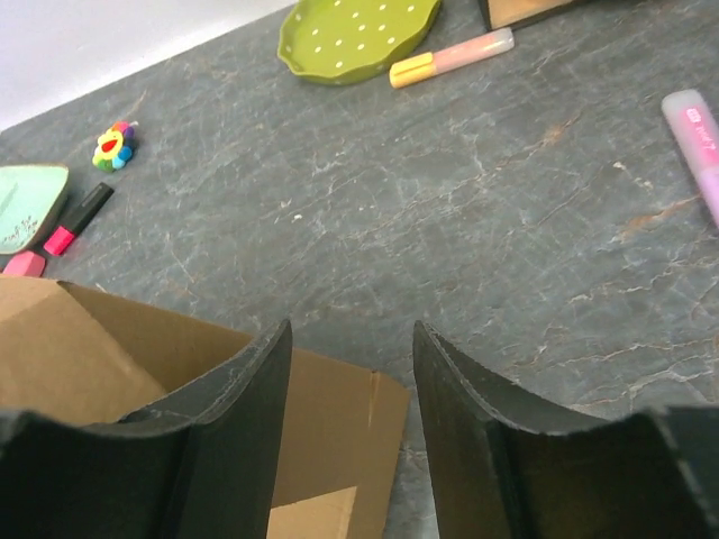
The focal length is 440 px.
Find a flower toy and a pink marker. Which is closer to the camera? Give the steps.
Flower toy: pixel (116, 143), depth ≈ 56.7 cm
Pink marker: pixel (694, 129), depth ≈ 29.5 cm
Compare the depths: 29.5 < 56.7
Closer: pink marker
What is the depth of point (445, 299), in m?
0.326
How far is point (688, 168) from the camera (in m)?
0.299
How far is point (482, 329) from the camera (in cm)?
30.6
